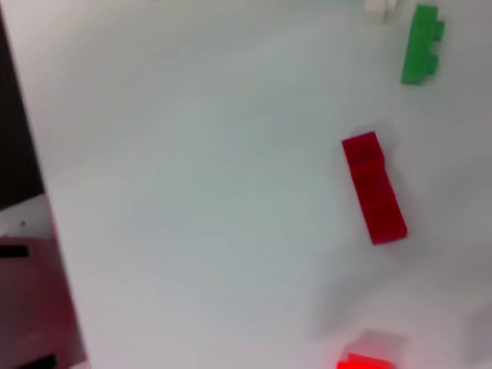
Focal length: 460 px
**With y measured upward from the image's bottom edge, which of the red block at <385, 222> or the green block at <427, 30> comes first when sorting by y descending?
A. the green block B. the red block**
A

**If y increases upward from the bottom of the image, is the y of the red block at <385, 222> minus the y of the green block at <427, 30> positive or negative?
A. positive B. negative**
B

